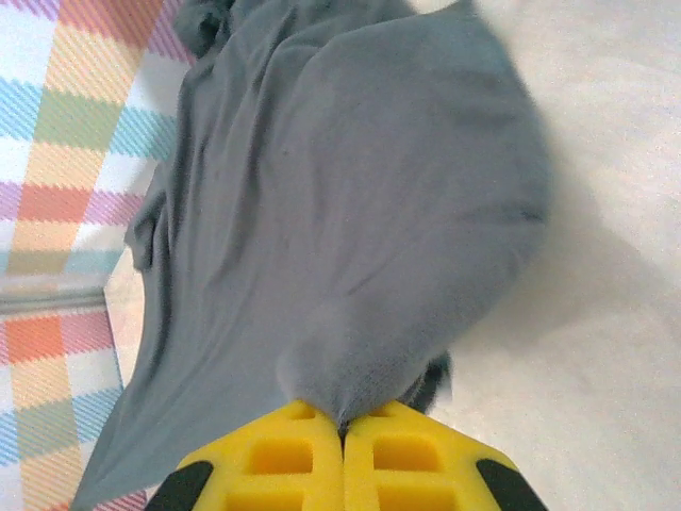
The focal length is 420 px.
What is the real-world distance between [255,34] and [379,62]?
186mm

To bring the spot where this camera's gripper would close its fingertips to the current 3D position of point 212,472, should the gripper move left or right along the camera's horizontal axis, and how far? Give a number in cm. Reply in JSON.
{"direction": "left", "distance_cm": 2.0}

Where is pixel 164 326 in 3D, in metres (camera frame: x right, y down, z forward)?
(-0.240, 0.097, 0.585)

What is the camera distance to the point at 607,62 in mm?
224

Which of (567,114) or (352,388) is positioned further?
(567,114)

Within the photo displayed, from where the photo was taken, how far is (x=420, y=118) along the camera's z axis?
0.946 ft

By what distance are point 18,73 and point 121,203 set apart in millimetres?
267

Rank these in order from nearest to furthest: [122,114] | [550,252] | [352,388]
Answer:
1. [352,388]
2. [550,252]
3. [122,114]

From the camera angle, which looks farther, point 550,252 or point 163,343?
point 163,343

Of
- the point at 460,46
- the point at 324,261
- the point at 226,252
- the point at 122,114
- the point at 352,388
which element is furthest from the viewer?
the point at 122,114

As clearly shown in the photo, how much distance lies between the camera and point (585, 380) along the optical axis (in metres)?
0.235

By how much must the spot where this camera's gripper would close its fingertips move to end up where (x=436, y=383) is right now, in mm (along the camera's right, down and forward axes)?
(72, 57, 209)

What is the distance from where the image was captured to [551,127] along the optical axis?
24.5 centimetres

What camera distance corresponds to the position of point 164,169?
0.623 metres

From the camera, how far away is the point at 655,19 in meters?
0.209

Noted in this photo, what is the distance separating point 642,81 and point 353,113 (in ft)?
0.606

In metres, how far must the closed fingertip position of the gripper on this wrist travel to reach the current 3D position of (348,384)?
0.012

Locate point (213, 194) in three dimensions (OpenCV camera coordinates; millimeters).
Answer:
(-148, -76, 505)

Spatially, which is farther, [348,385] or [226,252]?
[226,252]

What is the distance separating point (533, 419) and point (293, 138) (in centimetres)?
29.4

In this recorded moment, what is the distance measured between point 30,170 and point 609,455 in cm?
70.4

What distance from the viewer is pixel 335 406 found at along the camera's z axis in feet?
0.266

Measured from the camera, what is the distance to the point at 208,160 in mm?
516

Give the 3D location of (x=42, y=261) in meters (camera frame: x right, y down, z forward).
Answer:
(-0.529, 0.008, 0.746)

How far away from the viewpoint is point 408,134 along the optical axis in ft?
0.967

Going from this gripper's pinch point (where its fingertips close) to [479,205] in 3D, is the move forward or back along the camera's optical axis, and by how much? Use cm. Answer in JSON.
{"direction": "forward", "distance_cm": 16.3}

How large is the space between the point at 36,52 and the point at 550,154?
20.19 inches
